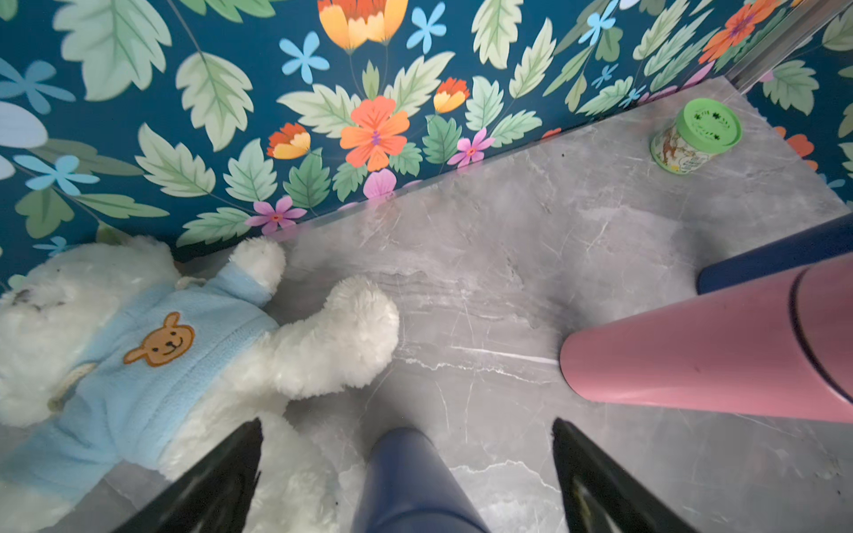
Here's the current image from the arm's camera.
Query: The small green jar at (703, 132) — how wide is it in reality?
1. 1.4 inches
2. 2.4 inches
3. 0.8 inches
Result: 2
Query: the small green jar at (703, 132) vs the toy at (158, 363), which is further away
1. the toy
2. the small green jar
Result: 2
